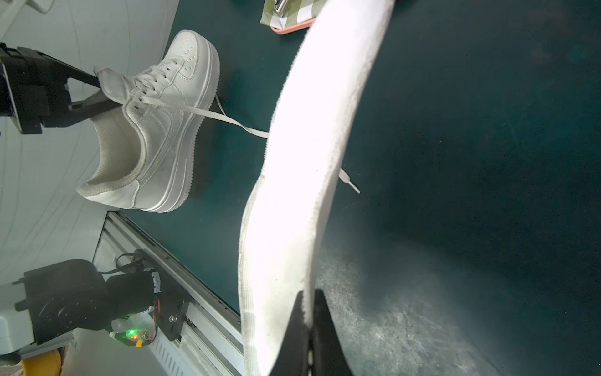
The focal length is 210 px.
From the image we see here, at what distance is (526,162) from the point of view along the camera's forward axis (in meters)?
0.171

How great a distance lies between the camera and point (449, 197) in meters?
0.192

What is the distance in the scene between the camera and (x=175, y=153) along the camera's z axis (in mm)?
292

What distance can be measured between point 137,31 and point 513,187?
2.404 feet

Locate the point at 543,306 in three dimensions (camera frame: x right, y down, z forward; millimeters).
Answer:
(175, 82, 153)

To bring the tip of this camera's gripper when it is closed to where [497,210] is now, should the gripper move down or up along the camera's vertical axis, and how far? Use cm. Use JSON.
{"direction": "up", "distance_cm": 3.1}

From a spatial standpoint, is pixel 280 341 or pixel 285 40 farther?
pixel 285 40

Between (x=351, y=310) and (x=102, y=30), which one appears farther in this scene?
(x=102, y=30)

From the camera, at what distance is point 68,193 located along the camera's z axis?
468 mm

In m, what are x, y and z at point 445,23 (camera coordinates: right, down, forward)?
(0.149, -0.157, 0.219)

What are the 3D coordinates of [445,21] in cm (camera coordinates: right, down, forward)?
(14.9, -16.0, 22.0)

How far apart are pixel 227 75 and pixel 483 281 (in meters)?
0.448

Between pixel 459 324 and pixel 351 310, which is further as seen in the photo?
pixel 351 310

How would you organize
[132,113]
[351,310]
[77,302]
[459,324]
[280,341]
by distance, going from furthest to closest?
[77,302]
[132,113]
[351,310]
[459,324]
[280,341]

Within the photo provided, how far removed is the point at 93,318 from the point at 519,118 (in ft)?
1.760

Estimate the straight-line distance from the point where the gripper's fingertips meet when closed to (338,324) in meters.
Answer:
0.156

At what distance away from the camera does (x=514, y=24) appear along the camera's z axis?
0.624 ft

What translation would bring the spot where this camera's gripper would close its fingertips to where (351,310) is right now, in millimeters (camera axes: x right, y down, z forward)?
(50, 70, 121)

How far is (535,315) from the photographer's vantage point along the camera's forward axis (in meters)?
0.154

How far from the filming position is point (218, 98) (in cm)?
39.4

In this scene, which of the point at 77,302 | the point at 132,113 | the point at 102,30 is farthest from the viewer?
the point at 102,30

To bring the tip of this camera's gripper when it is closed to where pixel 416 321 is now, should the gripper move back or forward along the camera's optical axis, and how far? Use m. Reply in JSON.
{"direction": "forward", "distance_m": 0.093}

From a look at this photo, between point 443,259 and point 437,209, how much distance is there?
0.041 meters

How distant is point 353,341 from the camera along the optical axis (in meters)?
0.210

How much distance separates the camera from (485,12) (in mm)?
203

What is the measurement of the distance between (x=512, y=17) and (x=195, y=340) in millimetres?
520

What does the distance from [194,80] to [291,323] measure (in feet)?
1.073
